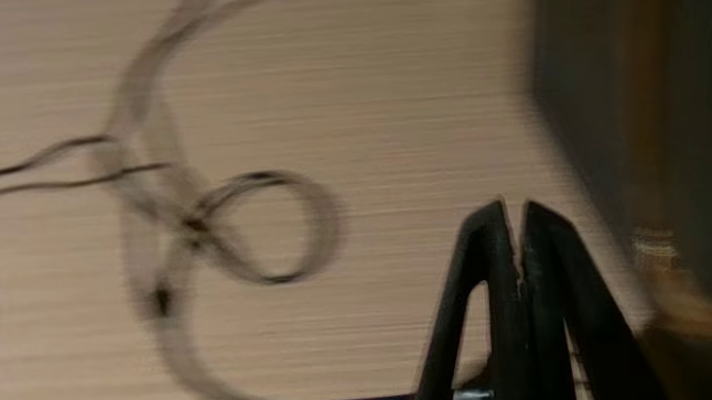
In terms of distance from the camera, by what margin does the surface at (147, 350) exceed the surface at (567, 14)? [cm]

5.5 centimetres

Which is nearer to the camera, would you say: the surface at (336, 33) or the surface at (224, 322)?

The surface at (224, 322)

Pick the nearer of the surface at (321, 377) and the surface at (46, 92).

The surface at (321, 377)

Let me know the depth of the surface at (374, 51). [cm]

43.5 centimetres

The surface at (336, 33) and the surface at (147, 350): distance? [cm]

21.8 centimetres

